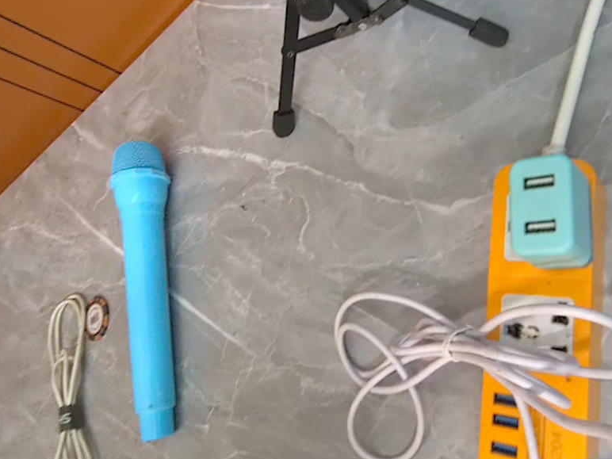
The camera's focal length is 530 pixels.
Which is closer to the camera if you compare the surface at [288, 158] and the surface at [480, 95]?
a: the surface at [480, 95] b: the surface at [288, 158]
a
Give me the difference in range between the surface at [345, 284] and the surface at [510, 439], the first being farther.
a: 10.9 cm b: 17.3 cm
a
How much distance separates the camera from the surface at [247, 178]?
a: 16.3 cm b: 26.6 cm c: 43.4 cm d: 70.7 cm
c
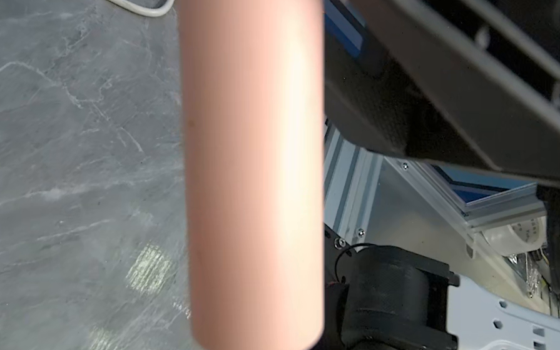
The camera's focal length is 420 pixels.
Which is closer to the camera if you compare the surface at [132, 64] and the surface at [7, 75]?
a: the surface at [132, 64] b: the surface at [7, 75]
b
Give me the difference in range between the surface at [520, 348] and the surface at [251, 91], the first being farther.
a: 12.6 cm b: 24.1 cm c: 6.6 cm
b
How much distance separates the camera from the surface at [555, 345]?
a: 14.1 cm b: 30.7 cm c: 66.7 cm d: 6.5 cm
b
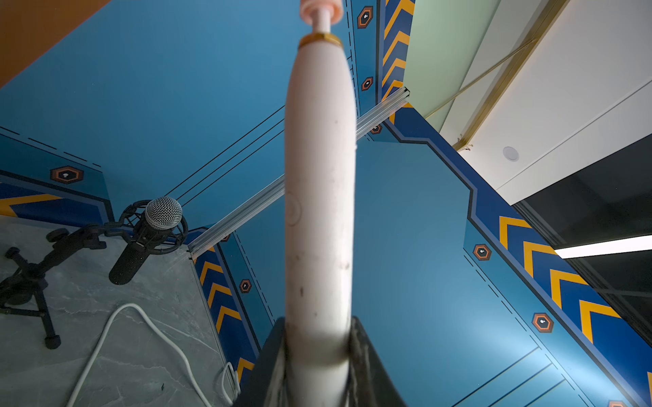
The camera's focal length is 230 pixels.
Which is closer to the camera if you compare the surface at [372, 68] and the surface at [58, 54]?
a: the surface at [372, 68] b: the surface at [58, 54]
b
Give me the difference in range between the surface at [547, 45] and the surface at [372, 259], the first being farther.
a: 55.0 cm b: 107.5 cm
a
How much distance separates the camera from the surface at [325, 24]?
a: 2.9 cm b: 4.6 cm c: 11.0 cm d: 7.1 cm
d
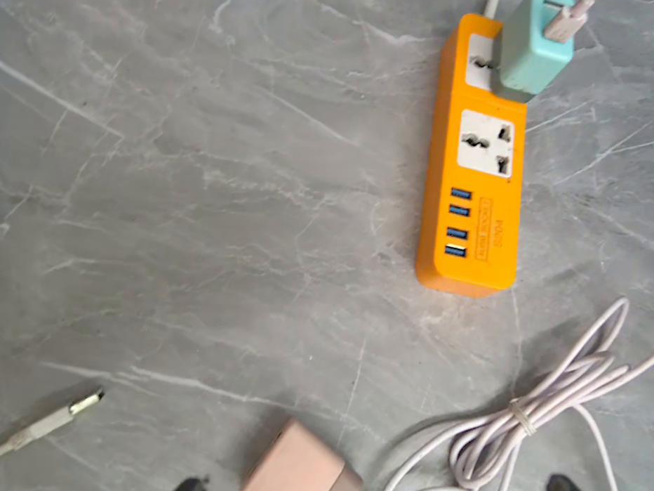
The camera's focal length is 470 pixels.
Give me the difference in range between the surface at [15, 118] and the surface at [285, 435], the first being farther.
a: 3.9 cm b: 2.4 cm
a
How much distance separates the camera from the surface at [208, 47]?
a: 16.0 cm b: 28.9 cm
b
